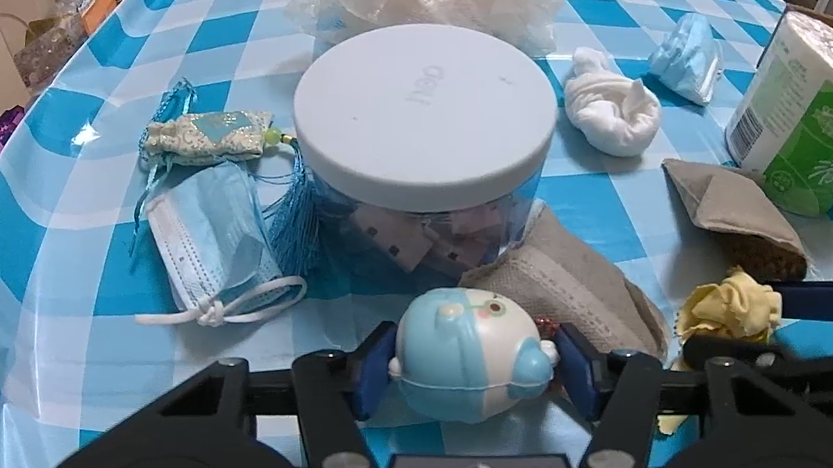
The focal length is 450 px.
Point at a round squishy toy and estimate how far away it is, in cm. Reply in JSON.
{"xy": [475, 360], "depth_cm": 12.9}
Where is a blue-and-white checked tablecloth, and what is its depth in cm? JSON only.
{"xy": [181, 19], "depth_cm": 32.0}
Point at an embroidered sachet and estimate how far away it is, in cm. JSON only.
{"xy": [205, 137], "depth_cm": 20.0}
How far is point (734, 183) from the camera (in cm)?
21.7
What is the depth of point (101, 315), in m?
0.158
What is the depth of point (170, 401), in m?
0.070
